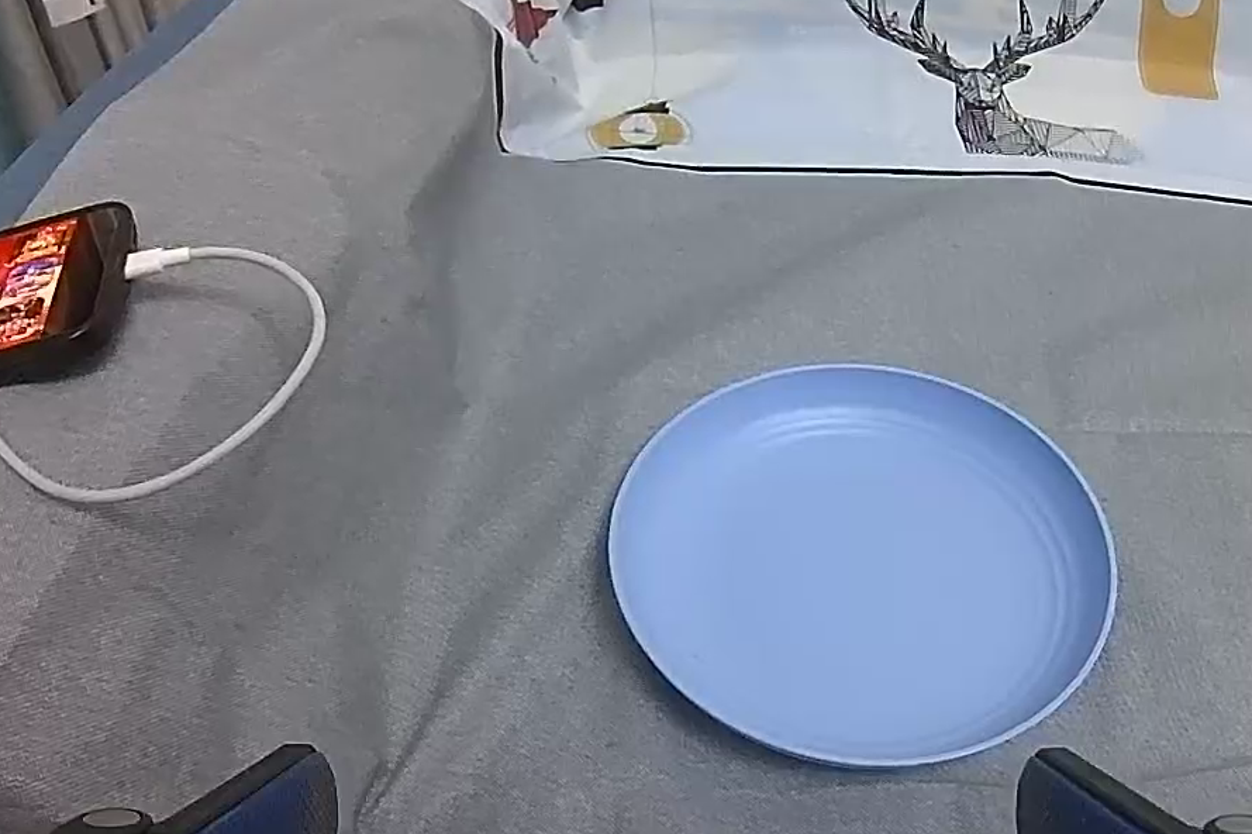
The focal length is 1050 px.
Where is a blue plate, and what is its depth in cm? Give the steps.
Position in the image: (858, 562)
Edges: (610, 566), (1114, 566)
Size in the image = 1114 - 610 = 504 px
Real size ≈ 19.7 cm
Distance from the camera = focal length * real size / size in the image = 1050 * 19.7 / 504 = 41.0 cm
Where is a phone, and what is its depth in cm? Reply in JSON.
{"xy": [21, 302], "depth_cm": 28.4}
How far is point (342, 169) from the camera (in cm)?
40.4
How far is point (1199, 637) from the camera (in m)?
0.384
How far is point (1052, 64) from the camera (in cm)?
66.7
